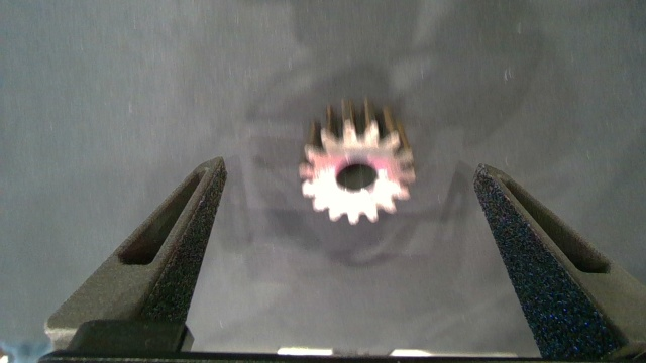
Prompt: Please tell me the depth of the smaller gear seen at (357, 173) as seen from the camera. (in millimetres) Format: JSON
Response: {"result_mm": 127}

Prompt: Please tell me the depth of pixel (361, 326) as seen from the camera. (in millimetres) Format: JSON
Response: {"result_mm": 219}

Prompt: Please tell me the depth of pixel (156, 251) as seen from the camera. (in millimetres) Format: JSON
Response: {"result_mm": 87}

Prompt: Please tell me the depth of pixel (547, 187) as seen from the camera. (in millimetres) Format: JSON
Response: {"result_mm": 152}

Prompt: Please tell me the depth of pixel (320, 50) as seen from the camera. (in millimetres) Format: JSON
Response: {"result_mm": 118}

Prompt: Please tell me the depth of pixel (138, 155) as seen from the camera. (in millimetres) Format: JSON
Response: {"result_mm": 145}

